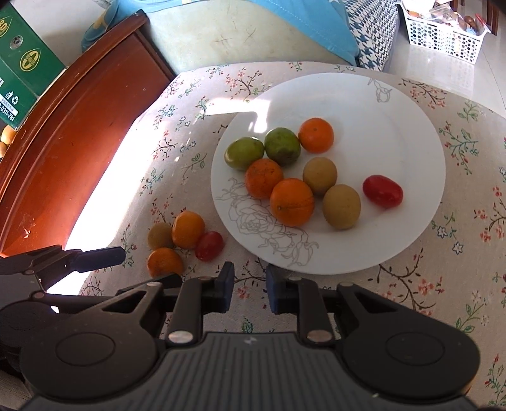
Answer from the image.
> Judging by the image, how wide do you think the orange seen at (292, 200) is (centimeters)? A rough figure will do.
approximately 3 centimeters
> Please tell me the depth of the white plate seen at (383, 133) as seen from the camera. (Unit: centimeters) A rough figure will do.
approximately 17 centimeters
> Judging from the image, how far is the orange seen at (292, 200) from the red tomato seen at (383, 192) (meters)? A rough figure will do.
approximately 0.06 meters
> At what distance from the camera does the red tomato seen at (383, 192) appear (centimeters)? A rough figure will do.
approximately 14 centimeters
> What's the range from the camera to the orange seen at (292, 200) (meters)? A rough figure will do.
approximately 0.15 meters
